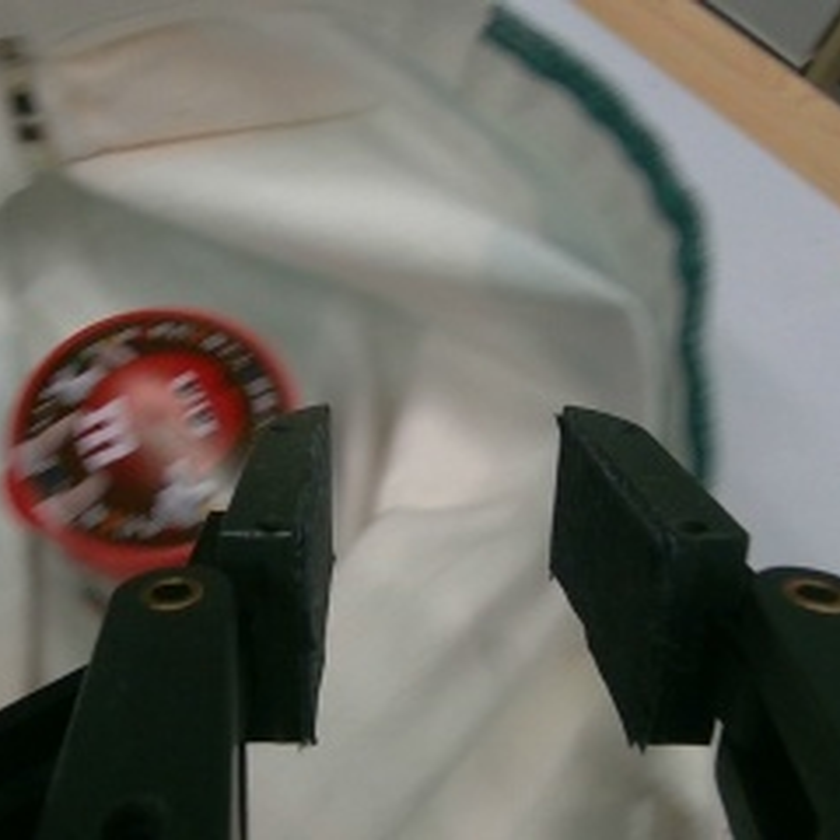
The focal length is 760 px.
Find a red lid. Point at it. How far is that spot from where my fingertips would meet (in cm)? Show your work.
Where the fingertips would meet: at (439, 477), depth ≈ 11.2 cm
Red lid: at (148, 400), depth ≈ 16.7 cm
Forward = object depth - fingertip depth = 16.7 - 11.2 = 5.5 cm
Right of the fingertips ≈ -6.0 cm
Down from the fingertips ≈ -1.3 cm
Straight-line distance = √(forward² + right² + down²) = √(5.5² + (-6.0)² + (-1.3)²) = 8.2 cm
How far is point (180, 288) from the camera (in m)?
0.27
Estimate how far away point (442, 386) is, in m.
0.25
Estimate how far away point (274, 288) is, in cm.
27.0
